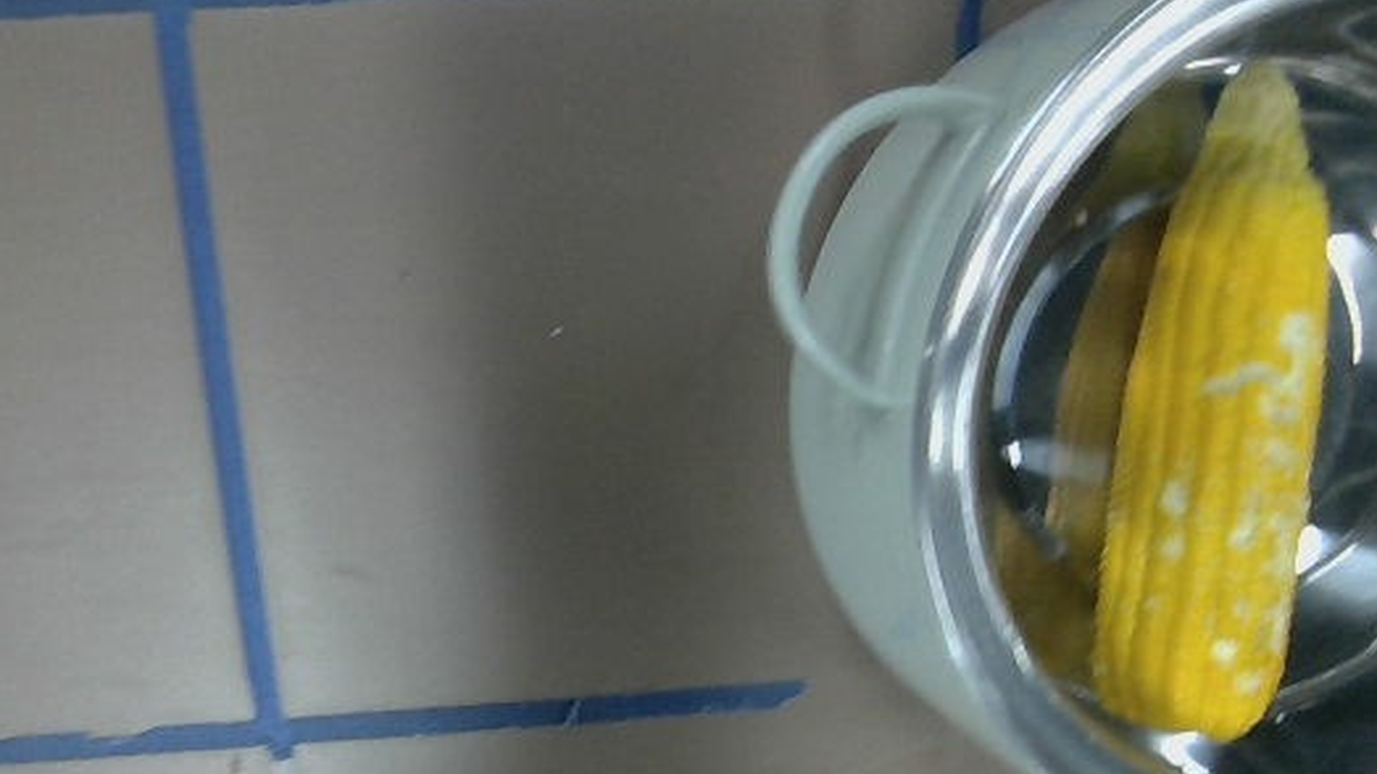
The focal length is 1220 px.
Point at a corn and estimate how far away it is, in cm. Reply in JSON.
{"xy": [1228, 361], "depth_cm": 31.8}
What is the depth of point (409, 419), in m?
0.413
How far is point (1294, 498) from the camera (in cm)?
32.1
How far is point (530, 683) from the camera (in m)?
0.435
